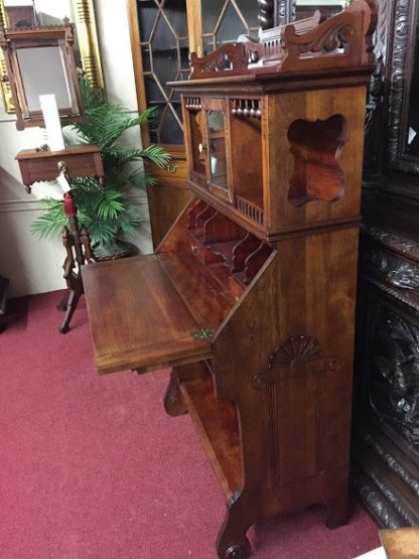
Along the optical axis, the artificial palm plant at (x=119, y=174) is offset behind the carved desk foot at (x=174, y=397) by 92 cm.
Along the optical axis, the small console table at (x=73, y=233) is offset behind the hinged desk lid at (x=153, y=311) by 126 cm.
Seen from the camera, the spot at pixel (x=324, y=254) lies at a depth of 234 cm.
